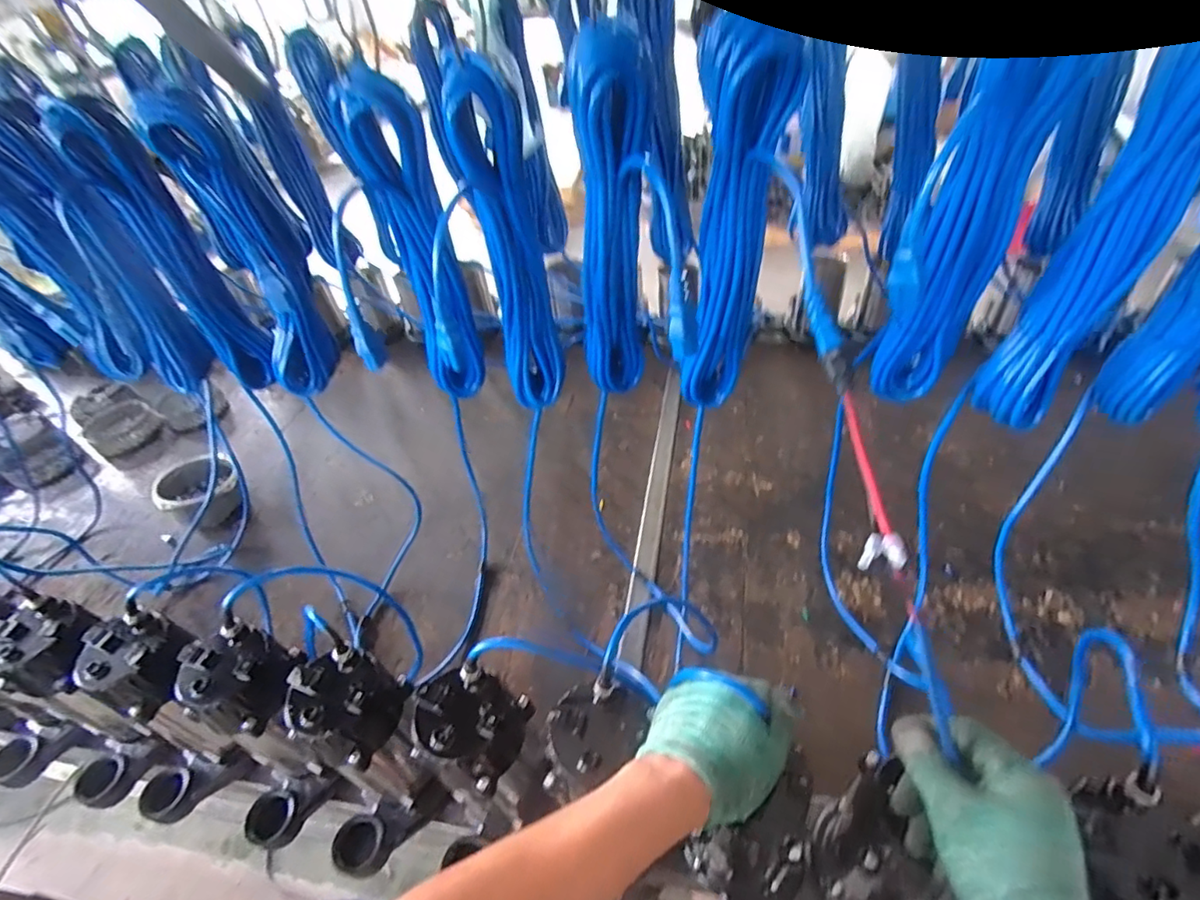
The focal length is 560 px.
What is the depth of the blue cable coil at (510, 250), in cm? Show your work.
Endpoints: (469, 52), (538, 410)
Real size ≈ 35.3 cm
Apparent size = √((538 − 469)² + (410 − 52)²) = 365 px
Distance from the camera = focal length × real size ÷ apparent size = 560 × 35.3 ÷ 365 = 54.2 cm
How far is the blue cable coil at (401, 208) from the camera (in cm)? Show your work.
Endpoints: (356, 62), (480, 388)
Real size ≈ 35.4 cm
Apparent size = √((480 − 356)² + (388 − 62)²) = 349 px
Distance from the camera = focal length × real size ÷ apparent size = 560 × 35.4 ÷ 349 = 56.8 cm
